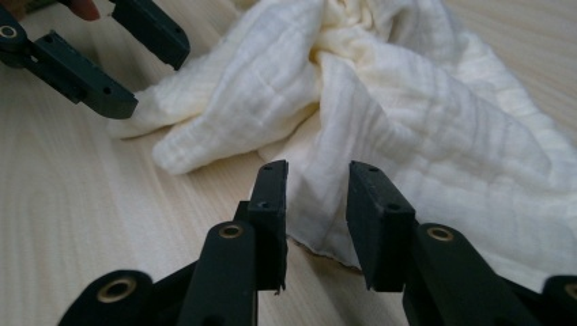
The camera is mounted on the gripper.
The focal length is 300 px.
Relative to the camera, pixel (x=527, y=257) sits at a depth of 90 millimetres.
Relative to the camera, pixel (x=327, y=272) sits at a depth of 118 millimetres.
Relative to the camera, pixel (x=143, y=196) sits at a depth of 148 millimetres.
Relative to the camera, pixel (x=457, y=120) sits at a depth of 103 millimetres.
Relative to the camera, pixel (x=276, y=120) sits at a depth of 109 millimetres.
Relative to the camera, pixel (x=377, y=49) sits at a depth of 115 millimetres.
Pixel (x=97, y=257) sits 134 millimetres from the camera.
